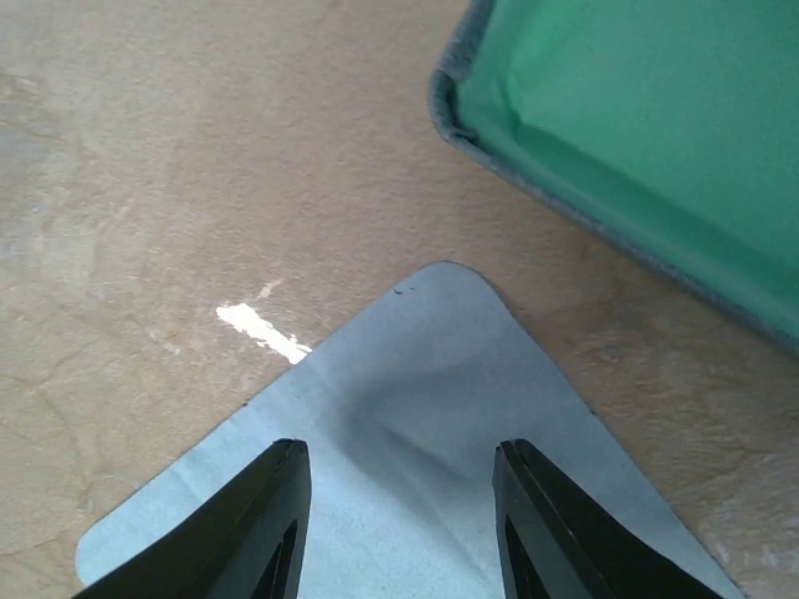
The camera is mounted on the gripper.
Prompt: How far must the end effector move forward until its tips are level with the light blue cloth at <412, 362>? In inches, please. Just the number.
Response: 0.5

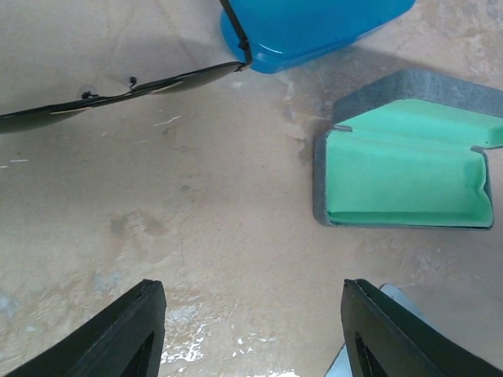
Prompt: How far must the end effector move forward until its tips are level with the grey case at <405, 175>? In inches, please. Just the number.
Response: 6.6

